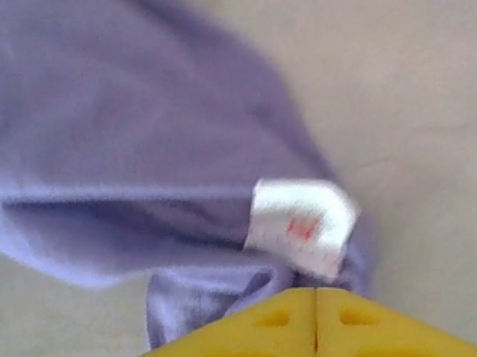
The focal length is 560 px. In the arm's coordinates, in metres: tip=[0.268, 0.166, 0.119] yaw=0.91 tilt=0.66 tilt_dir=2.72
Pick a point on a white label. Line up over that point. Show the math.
White label: at (302, 224)
Spot straight below the gripper: (367, 266)
Offset right in the image ≈ -0.019 m
Offset up in the image ≈ 0.014 m
Image right, in the arm's axes = (cos(yaw), sin(yaw)) = (cos(0.91), sin(0.91)) = (0.614, 0.790)
Image up, in the arm's axes = (-sin(yaw), cos(yaw)) = (-0.790, 0.614)
Move = offset right × image right + offset up × image up = -0.019 × (0.614, 0.790) + 0.014 × (-0.790, 0.614) = (-0.023, -0.006) m
Target = tip + move = (0.268, 0.166) + (-0.023, -0.006) = (0.245, 0.160) m
Distance to move = √((-0.023)² + (-0.006)²) = 0.024 m
Lined up before the move (within 0.02 m)? 0.024 ≥ 0.02, so no
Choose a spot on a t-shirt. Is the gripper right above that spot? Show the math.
T-shirt: at (43, 107)
Spot straight below the gripper: (367, 266)
Offset right in the image ≈ -0.092 m
Offset up in the image ≈ 0.050 m
Image right, in the arm's axes = (cos(yaw), sin(yaw)) = (cos(0.91), sin(0.91)) = (0.614, 0.790)
Image up, in the arm's axes = (-sin(yaw), cos(yaw)) = (-0.790, 0.614)
Move = offset right × image right + offset up × image up = -0.092 × (0.614, 0.790) + 0.050 × (-0.790, 0.614) = (-0.096, -0.042) m
Target = tip + move = (0.268, 0.166) + (-0.096, -0.042) = (0.172, 0.124) m
Distance to move = √((-0.096)² + (-0.042)²) = 0.105 m
Lined up (within 0.02 m)? 0.105 ≥ 0.02, so no
